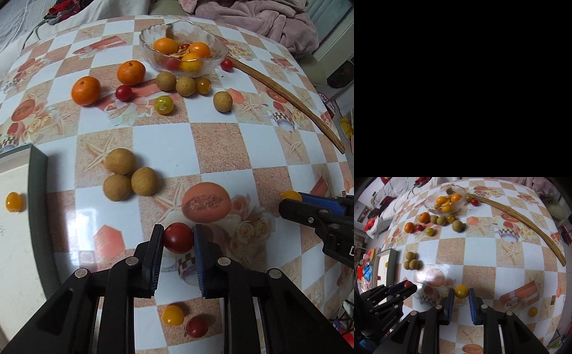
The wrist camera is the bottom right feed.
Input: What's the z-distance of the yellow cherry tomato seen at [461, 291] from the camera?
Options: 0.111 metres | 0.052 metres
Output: 0.111 metres
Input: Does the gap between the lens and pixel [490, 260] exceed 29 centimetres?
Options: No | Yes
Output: No
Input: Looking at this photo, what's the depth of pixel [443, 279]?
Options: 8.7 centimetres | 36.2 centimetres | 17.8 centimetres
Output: 17.8 centimetres
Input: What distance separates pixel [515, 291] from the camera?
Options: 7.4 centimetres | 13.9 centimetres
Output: 13.9 centimetres
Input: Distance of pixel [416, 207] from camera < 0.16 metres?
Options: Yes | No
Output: No
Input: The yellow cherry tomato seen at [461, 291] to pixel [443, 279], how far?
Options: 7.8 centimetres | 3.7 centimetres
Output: 7.8 centimetres
